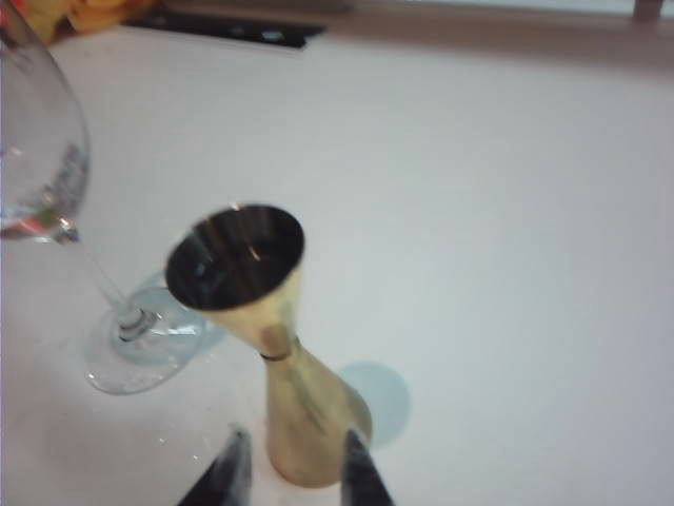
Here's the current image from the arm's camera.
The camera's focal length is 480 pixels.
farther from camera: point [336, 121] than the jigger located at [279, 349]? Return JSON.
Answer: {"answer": true}
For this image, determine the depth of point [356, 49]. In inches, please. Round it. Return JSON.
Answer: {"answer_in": 21}
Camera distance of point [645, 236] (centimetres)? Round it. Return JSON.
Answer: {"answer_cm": 28}
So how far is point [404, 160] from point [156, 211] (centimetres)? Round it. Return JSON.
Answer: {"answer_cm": 20}
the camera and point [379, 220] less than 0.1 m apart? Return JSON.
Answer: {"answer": false}
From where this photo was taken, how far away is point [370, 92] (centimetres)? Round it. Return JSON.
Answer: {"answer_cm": 45}
